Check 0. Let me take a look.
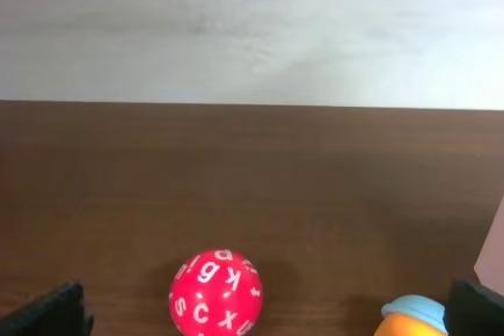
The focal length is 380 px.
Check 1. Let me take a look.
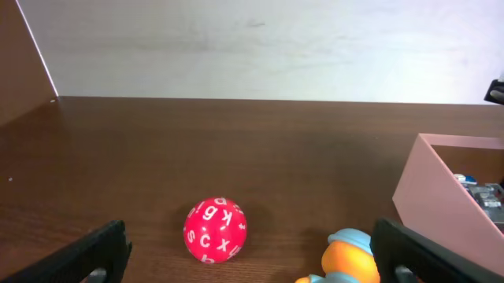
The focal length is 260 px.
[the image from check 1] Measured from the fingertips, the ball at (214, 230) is 0.153 m away.
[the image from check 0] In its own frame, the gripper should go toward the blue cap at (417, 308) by 0.091 m to the right and 0.108 m down.
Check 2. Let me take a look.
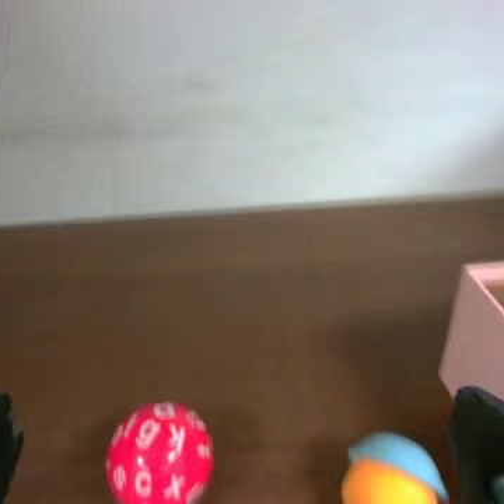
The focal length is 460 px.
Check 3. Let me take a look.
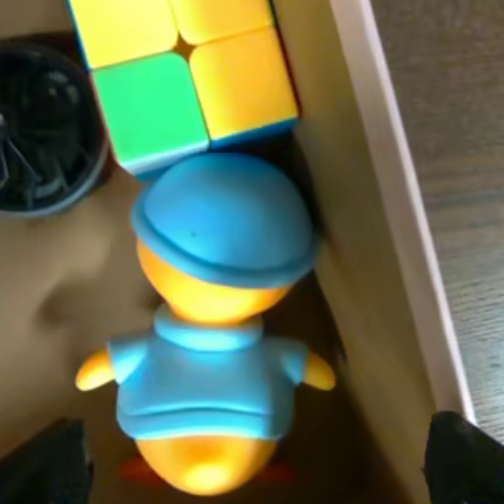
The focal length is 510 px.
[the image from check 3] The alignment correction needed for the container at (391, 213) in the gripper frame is 0.026 m to the right and 0.037 m up.
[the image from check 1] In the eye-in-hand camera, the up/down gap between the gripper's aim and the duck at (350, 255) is 0.115 m down.
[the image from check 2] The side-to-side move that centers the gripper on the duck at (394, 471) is 0.083 m to the right.
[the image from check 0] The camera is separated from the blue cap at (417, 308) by 0.232 m.
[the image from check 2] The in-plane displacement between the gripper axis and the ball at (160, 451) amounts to 0.041 m to the left and 0.130 m down.
